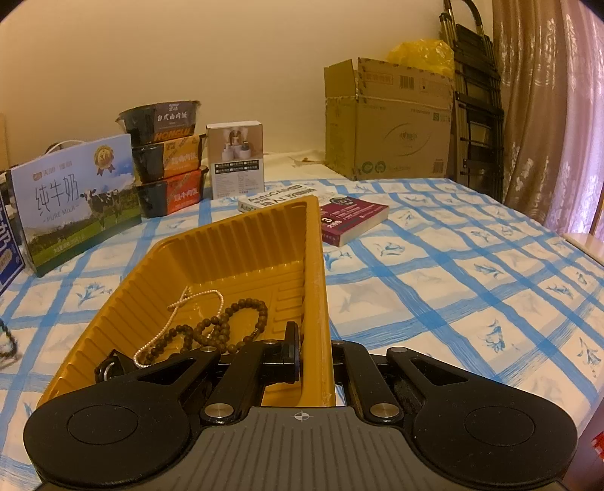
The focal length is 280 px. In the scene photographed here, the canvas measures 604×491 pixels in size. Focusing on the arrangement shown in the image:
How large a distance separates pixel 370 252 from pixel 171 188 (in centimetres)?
45.5

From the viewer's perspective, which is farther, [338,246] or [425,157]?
[425,157]

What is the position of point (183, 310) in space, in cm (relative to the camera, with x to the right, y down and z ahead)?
(-12.2, 5.1, 27.1)

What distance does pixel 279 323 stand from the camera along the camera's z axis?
0.22 m

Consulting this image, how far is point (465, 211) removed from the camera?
0.63 m

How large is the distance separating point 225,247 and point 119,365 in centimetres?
16.9

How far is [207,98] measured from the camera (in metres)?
1.03

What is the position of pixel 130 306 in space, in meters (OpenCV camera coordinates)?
(-0.156, 0.041, 0.221)

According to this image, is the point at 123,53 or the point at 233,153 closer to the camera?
the point at 233,153

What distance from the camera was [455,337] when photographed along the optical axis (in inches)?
10.24

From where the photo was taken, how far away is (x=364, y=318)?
0.966 ft

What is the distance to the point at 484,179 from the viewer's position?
1439 mm

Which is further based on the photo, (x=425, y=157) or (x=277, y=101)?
(x=277, y=101)

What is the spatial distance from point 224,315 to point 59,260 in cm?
40.4

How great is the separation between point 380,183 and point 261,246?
1.981ft

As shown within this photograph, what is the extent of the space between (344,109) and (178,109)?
52.8cm

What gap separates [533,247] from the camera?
0.46 metres

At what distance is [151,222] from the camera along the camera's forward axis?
0.54 meters

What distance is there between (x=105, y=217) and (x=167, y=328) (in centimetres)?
37.3

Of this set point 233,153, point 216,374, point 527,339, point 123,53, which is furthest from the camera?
point 123,53

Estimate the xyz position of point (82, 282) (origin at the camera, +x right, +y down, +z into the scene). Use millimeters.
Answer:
(-338, 33, 338)

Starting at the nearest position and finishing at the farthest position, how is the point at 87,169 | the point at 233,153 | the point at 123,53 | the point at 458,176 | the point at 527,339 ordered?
the point at 527,339, the point at 87,169, the point at 233,153, the point at 123,53, the point at 458,176

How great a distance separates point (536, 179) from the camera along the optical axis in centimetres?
117.6
